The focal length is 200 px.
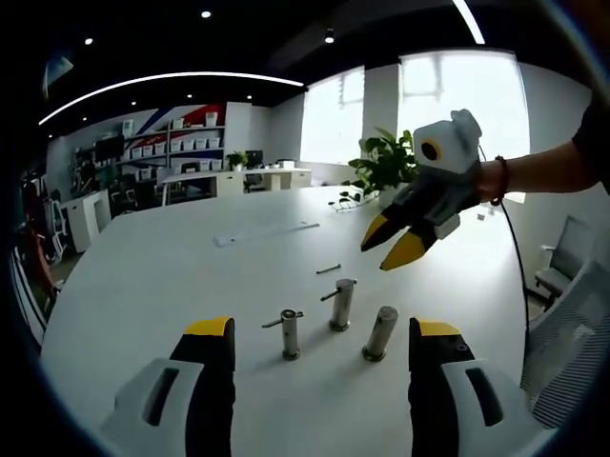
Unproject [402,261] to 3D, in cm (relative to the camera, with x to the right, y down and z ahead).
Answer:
(8.5, 2.9, 19.0)

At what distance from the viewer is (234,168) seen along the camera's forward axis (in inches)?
115.85

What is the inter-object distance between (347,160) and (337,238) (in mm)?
3087

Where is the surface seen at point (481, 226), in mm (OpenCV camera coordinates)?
(776, -30, 725)

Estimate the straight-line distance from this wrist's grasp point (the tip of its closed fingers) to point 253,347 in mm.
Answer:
123

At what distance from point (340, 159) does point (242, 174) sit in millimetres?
1714

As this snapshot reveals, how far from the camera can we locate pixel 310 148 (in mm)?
4021

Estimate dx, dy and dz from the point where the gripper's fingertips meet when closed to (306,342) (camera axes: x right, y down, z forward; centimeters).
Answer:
(-1.6, 6.4, 8.7)

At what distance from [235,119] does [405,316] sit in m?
5.515

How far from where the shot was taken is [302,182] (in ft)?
10.891

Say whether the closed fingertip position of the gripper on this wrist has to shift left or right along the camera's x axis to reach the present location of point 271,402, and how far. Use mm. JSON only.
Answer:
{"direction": "left", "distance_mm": 44}

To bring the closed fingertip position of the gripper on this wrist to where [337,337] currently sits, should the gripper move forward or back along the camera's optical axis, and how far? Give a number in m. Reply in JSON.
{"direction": "forward", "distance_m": 0.095}

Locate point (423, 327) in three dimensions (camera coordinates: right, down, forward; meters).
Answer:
(0.054, 0.049, 0.085)

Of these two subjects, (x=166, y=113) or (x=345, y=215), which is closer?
(x=345, y=215)

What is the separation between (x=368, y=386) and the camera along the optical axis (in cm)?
14.7

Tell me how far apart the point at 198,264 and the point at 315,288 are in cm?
22.9

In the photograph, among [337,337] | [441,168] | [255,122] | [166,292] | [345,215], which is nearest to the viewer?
[441,168]

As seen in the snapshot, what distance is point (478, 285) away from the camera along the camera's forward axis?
0.299 m

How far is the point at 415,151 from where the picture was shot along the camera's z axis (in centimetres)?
20.5

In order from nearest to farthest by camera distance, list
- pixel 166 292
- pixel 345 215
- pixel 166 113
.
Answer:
pixel 166 292
pixel 345 215
pixel 166 113

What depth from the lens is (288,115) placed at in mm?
4381

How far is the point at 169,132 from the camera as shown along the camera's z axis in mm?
3260

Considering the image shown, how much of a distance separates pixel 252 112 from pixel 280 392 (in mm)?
5762

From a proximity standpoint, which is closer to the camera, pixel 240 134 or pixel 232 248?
pixel 232 248

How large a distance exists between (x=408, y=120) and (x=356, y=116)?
102.3 cm

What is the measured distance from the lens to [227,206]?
76.9 centimetres

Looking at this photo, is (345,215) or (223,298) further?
(345,215)
